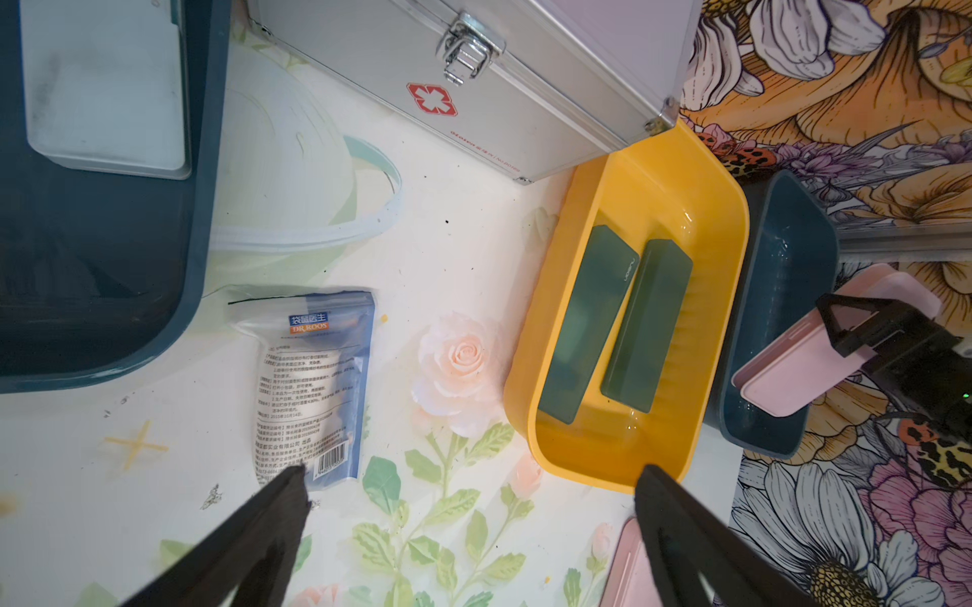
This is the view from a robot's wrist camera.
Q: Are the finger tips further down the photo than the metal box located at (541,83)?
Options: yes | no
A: yes
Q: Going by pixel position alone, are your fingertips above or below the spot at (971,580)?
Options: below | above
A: above
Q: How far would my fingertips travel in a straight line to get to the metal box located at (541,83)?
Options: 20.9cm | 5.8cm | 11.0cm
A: 20.9cm
